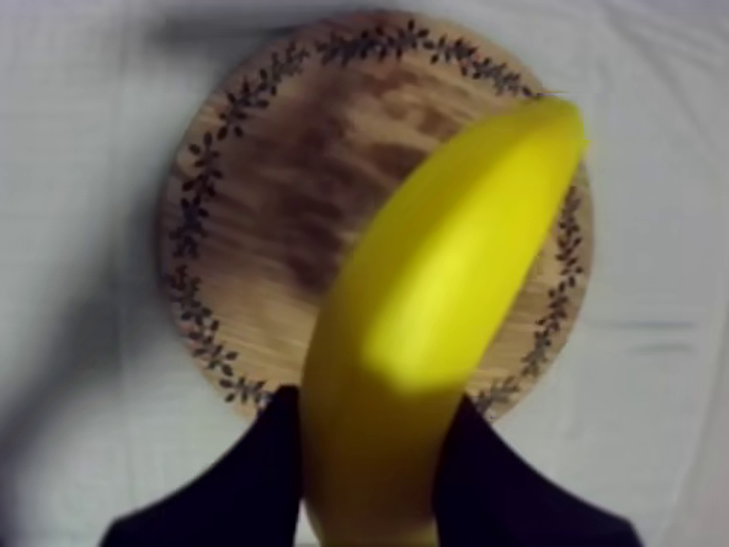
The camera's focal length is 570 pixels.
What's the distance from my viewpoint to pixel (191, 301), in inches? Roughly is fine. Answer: Roughly 13 in.
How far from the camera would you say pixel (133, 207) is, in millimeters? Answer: Maybe 320 mm.
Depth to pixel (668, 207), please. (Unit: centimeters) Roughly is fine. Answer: I'd estimate 43 cm.
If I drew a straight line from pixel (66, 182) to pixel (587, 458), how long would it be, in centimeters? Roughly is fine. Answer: About 46 cm, straight-line.
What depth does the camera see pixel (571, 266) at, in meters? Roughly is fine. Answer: I'd estimate 0.40 m.
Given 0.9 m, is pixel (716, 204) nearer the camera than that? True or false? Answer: True
